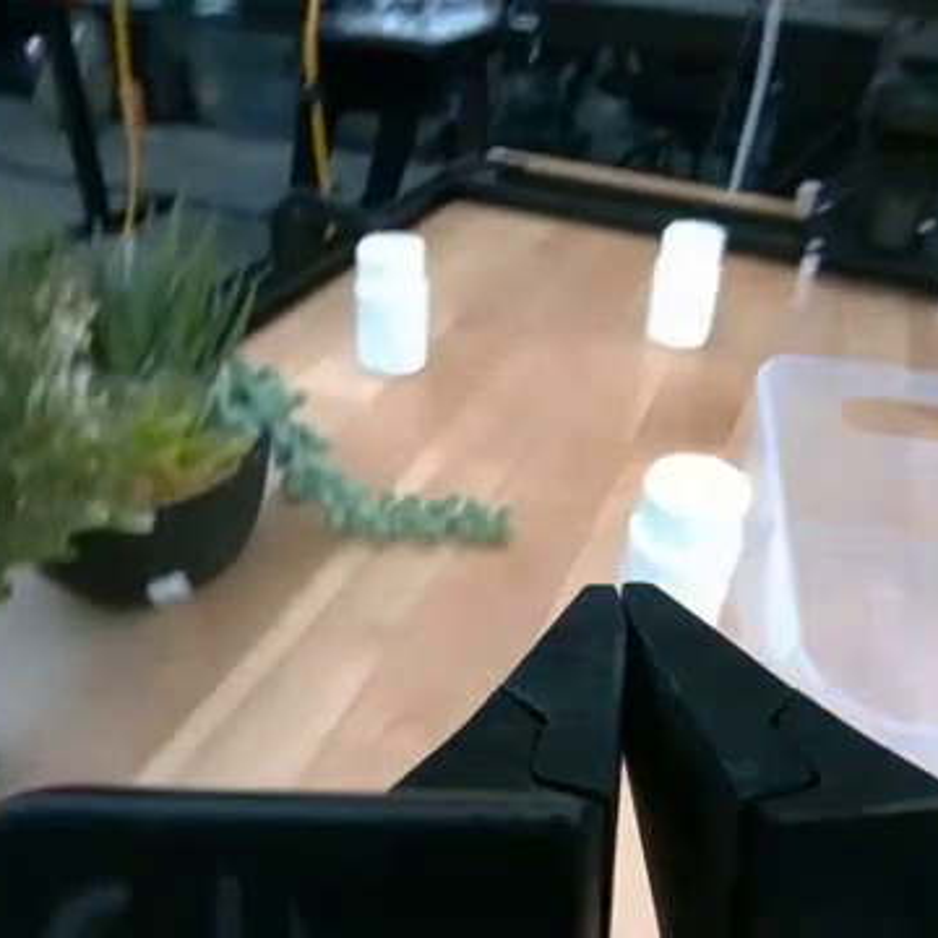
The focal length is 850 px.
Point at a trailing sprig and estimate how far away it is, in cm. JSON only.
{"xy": [256, 402], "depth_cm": 32.7}
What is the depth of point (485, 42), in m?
1.946
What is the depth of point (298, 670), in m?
0.299
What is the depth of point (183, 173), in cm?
315.8
